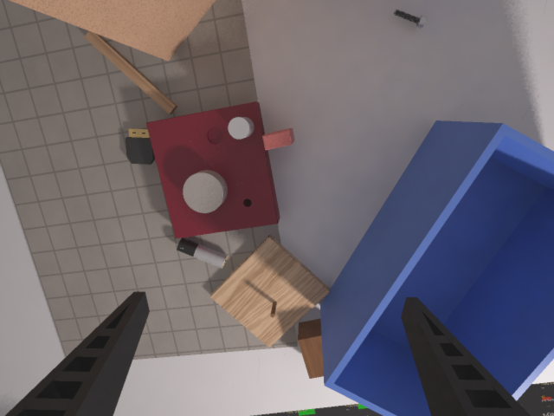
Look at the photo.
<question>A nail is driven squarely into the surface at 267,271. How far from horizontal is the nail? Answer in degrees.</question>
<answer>About 90 degrees.</answer>
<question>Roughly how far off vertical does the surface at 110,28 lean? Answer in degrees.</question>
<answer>About 0 degrees.</answer>
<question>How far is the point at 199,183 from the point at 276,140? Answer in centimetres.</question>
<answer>About 8.1 centimeters.</answer>
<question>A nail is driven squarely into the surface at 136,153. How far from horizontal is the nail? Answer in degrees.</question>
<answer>About 90 degrees.</answer>
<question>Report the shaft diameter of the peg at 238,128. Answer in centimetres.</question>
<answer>About 1.8 centimeters.</answer>
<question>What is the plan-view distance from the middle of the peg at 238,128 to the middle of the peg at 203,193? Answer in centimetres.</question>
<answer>About 6.7 centimeters.</answer>
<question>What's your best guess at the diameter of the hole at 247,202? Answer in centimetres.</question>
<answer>About 0.8 centimeters.</answer>
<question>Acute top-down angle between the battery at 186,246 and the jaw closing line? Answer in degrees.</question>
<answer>About 20 degrees.</answer>
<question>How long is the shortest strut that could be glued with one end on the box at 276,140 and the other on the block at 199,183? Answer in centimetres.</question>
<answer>About 0.4 centimeters.</answer>
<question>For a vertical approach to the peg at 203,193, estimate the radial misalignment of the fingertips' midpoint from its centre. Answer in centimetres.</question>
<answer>About 8.2 centimeters.</answer>
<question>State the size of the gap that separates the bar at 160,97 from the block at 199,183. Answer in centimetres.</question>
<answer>About 0.4 centimeters.</answer>
